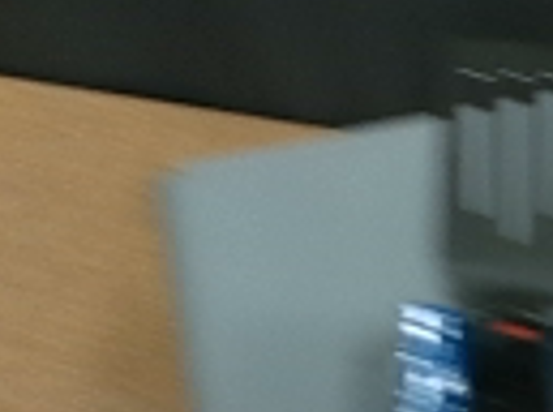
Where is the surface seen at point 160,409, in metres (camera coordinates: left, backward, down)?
(0.052, -0.605, 0.093)

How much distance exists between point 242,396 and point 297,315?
0.086 feet

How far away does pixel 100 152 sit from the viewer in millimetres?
684

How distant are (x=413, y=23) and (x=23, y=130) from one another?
218mm

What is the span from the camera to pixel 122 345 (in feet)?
2.049

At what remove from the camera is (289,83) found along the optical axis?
66.2 cm

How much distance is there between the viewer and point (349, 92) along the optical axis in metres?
0.655

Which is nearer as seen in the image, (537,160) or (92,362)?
(537,160)

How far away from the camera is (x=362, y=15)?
60.5 centimetres

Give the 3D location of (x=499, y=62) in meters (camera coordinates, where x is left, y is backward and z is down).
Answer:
(-0.065, -0.380, -0.042)

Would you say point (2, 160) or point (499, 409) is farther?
point (2, 160)

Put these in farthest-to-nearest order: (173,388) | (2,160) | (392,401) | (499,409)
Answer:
(2,160) > (173,388) > (392,401) > (499,409)

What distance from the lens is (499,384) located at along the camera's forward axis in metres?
0.279

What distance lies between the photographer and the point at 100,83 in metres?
0.702

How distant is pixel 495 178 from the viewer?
1.170 ft

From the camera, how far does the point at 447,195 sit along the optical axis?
0.355 m

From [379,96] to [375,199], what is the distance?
29.9cm

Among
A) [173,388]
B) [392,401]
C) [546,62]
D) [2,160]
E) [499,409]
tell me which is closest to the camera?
[499,409]

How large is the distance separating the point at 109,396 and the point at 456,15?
236mm

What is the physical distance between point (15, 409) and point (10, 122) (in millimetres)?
162

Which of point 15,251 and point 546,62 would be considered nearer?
point 546,62

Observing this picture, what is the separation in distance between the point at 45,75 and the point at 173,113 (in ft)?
0.238

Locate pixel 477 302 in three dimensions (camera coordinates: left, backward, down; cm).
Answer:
(-5.2, -33.5, 2.5)
